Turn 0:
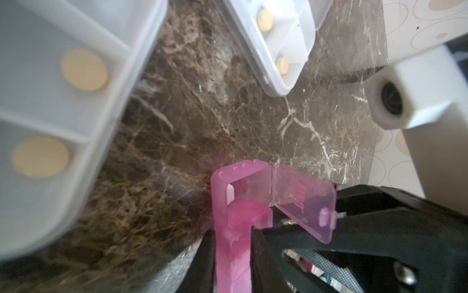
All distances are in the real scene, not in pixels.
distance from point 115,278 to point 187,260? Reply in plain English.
roughly 1.4 in
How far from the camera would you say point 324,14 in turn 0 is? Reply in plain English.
It's 6.2 in away.
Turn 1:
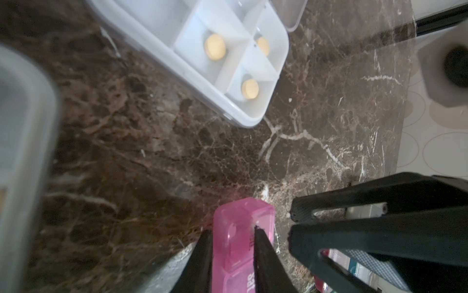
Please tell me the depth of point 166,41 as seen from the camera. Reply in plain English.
I'd say 3.0 in.
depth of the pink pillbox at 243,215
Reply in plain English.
The depth is 3.6 in.
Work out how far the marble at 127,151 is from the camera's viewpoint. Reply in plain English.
Close to 2.9 in.
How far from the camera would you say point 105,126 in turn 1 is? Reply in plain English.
I'd say 2.7 in.
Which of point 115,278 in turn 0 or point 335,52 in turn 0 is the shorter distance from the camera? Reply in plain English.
Point 115,278 in turn 0 sits closer.
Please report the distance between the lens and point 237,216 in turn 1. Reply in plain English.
3.5 in, roughly.
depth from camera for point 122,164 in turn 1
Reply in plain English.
It's about 2.9 in away.
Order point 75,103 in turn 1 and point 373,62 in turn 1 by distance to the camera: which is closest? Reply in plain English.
I'd say point 75,103 in turn 1.
